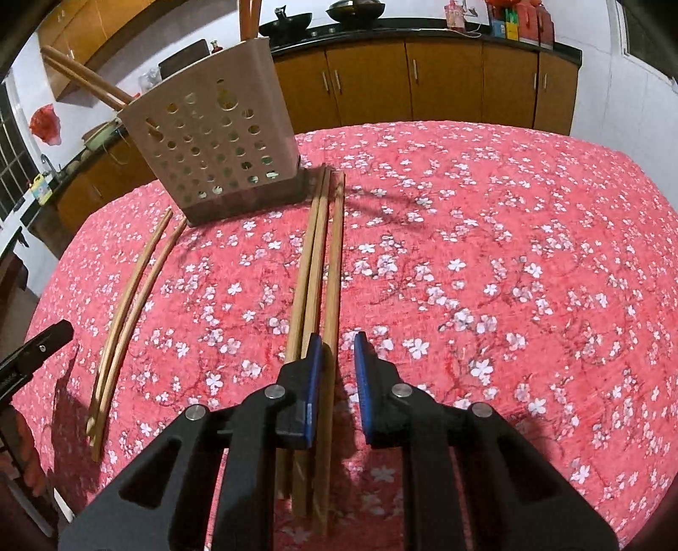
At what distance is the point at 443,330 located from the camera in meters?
0.128

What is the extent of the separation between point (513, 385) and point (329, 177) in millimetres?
219

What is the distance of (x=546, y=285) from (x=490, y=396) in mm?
82

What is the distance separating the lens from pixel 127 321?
170 millimetres

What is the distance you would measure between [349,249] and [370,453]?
12.5cm

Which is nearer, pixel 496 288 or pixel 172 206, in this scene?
pixel 496 288

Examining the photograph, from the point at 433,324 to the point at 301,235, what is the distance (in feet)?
0.372

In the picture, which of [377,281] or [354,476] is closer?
[354,476]

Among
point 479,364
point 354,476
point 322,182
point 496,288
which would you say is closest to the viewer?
point 354,476

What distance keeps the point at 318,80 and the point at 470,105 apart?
0.804 meters

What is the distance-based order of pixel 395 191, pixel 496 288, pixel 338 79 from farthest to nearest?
pixel 338 79 → pixel 395 191 → pixel 496 288

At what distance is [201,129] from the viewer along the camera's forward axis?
0.514 ft

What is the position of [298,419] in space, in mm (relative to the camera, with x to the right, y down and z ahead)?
(-11, 41, 65)

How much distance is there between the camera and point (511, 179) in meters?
0.197

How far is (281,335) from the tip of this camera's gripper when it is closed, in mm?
37

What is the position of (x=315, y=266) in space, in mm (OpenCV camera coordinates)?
(-15, -5, 164)

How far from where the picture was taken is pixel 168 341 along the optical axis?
154mm

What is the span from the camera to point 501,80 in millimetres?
885

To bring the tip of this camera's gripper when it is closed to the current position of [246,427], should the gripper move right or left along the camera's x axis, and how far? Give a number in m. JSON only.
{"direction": "left", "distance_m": 0.025}

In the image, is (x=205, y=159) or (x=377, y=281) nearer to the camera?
(x=377, y=281)

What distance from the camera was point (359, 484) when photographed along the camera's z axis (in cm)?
8.9

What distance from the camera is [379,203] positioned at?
0.200m

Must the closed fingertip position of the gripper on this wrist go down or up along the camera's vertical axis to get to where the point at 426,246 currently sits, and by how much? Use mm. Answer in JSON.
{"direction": "up", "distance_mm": 55}

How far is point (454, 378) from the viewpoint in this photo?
111mm

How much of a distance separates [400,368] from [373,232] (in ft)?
0.316

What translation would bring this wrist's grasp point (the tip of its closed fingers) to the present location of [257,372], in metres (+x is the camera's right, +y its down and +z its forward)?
(-0.045, 0.017, 0.003)

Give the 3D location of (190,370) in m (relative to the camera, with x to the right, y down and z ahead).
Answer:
(-0.093, 0.060, 0.138)
